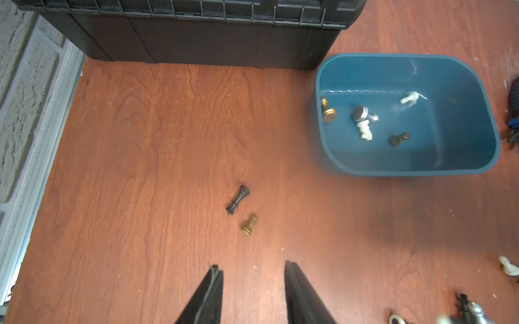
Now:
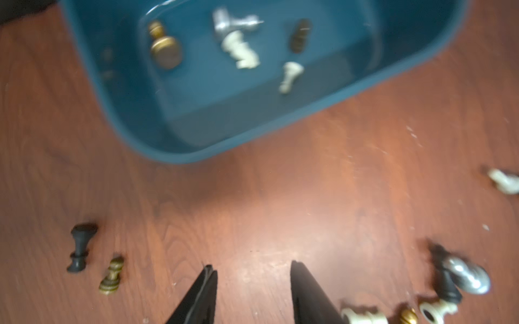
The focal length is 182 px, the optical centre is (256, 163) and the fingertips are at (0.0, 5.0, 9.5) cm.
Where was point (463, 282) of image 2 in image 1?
[480, 322]
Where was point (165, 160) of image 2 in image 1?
[334, 162]
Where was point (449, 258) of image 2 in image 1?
[472, 302]
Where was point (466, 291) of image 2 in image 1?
out of view
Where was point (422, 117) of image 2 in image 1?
[459, 207]
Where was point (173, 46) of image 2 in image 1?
[334, 114]
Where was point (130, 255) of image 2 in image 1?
[261, 218]
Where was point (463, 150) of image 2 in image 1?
[483, 237]
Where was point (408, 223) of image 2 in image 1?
[443, 272]
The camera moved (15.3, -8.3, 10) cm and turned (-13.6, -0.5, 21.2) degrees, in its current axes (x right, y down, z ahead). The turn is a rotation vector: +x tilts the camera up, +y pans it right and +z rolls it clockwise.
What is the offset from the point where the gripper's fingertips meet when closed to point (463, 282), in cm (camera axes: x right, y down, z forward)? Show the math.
In image 1: (480, 322)
Lens distortion: small
With the camera's turn undone = (480, 322) rotated by (13.6, 0.5, -21.2) degrees = (490, 183)
Parallax in y = 183 - 282 = -99 px
Pixels from centre = 183 - 163 = 20 px
Depth = (focal length · move down - pixels from centre · move ahead) / parallax = (182 · (-8.3) - 20 · 10) / (-99) = (-1510.6 - 200) / (-99) = -1710.6 / (-99) = 17.3 cm
Right of the camera ≈ 19.9 cm
Down from the camera ≈ 10.7 cm
From the fingertips = (right, down, depth) - fingertips = (19.9, 10.7, 17.3) - (0.0, 5.0, 9.5) = (19.9, 5.7, 7.8) cm
Between the fingers? no
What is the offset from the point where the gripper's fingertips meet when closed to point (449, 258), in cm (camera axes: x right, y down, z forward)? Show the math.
In image 1: (472, 302)
Lens distortion: small
With the camera's turn undone = (472, 302) rotated by (13.6, 0.5, -21.2) degrees = (482, 169)
Parallax in y = 169 - 258 = -89 px
Pixels from centre = 169 - 163 = 6 px
Depth = (focal length · move down - pixels from centre · move ahead) / parallax = (182 · (-8.3) - 6 · 10) / (-89) = (-1510.6 - 60) / (-89) = -1570.6 / (-89) = 17.6 cm
Right of the camera ≈ 18.9 cm
Down from the camera ≈ 8.6 cm
From the fingertips = (right, down, depth) - fingertips = (18.9, 8.6, 17.6) - (0.0, 5.0, 9.5) = (18.9, 3.6, 8.1) cm
Between the fingers? no
